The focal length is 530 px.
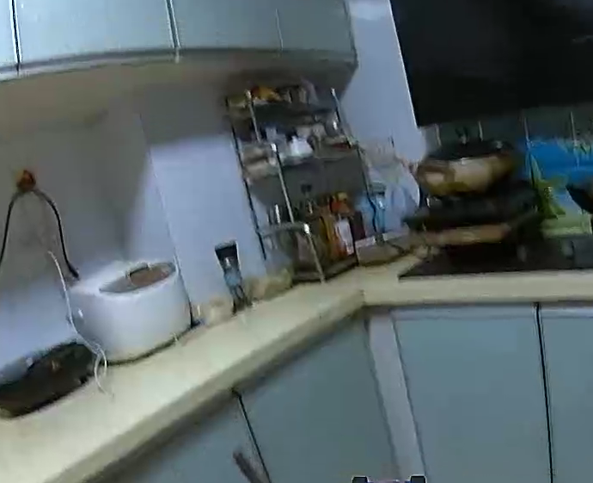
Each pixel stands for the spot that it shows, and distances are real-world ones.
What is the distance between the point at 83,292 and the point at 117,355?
0.551ft

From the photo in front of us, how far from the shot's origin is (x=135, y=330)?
3.801ft

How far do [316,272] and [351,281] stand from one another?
0.128 m

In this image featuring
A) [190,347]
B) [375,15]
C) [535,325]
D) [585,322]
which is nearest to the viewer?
[585,322]

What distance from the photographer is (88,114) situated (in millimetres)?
1433

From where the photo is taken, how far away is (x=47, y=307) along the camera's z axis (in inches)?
52.77

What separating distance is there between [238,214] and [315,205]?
0.234m

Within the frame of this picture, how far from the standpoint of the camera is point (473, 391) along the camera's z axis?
1.148m

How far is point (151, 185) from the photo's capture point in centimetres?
137.3

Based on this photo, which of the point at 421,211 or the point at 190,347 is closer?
the point at 190,347

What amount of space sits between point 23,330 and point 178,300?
1.523ft

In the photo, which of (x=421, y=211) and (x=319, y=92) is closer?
(x=421, y=211)

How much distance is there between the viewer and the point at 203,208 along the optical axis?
4.782ft

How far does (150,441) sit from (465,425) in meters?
0.765

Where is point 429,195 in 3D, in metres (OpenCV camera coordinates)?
(0.343, -0.126, 1.365)

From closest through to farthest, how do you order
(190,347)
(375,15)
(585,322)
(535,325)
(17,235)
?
(585,322)
(535,325)
(190,347)
(17,235)
(375,15)

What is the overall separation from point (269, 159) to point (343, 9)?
66.7 centimetres

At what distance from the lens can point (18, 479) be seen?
2.252 ft

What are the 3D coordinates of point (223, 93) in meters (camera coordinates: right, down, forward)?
(-0.226, -0.450, 1.549)

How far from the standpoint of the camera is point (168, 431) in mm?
842

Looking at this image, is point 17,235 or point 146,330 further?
point 17,235

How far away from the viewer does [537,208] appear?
1461 mm

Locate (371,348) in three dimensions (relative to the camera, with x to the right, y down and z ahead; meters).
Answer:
(0.190, 0.269, 1.310)
